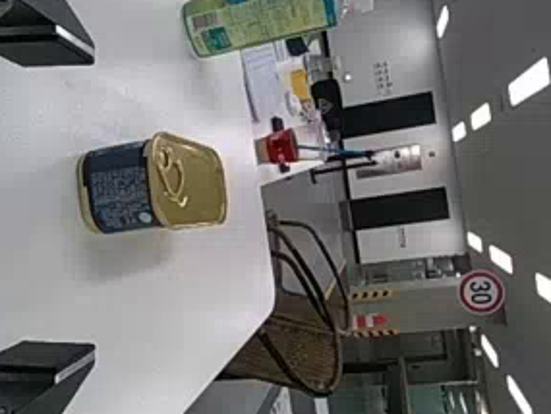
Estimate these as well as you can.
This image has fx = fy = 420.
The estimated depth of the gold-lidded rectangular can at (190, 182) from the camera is 0.9 ft.
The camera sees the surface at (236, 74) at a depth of 1.8 ft.
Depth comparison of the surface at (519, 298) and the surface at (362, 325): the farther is the surface at (519, 298).
